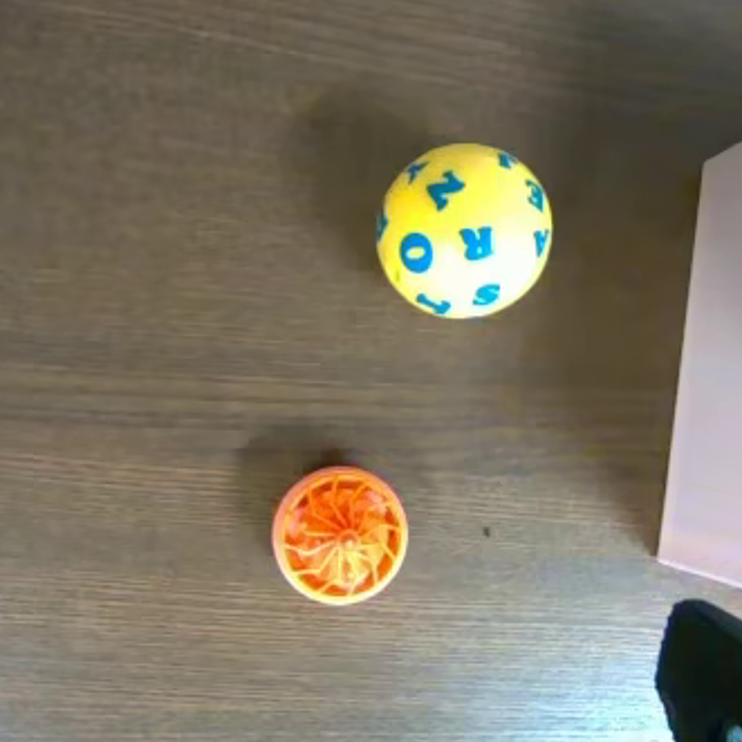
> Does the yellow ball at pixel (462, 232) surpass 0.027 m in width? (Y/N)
Y
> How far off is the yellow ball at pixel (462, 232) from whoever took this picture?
25.2 cm
